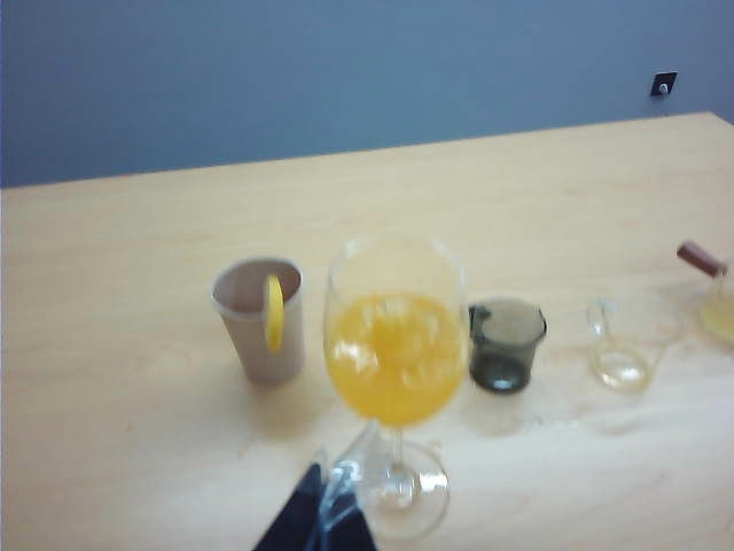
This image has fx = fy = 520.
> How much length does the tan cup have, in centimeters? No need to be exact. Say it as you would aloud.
Eleven centimetres.
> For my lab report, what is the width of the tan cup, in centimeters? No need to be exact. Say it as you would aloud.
Six centimetres.
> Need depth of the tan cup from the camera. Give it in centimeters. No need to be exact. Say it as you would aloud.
Thirty-eight centimetres.
